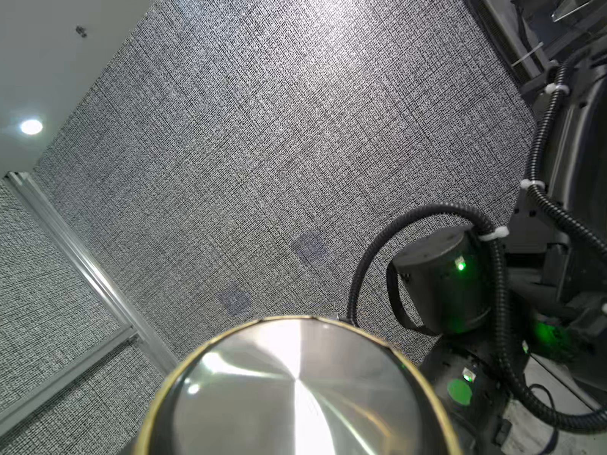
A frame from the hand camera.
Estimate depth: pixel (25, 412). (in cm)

Looking through the camera, pixel (25, 412) is about 40.7 centimeters away.

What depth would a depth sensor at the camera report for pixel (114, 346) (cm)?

By my estimate, pixel (114, 346) is 57.8 centimeters from the camera.

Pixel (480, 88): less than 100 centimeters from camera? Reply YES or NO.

YES

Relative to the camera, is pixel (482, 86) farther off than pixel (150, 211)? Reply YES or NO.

NO

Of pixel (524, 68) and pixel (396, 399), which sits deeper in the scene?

Ranking pixel (524, 68) and pixel (396, 399) by depth, the farther comes out as pixel (524, 68).

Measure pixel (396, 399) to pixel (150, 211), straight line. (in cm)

A straight line from pixel (396, 399) to pixel (150, 211) would be 67.9 centimeters long.

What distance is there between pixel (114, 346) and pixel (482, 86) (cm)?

The distance of pixel (114, 346) from pixel (482, 86) is about 96.2 centimeters.

